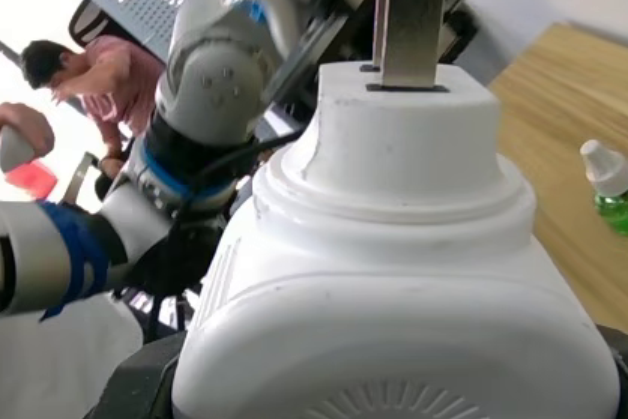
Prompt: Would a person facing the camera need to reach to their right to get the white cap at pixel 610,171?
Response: No.

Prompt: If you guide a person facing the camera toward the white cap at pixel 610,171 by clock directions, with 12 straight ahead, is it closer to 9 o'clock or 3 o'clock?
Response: 9 o'clock.

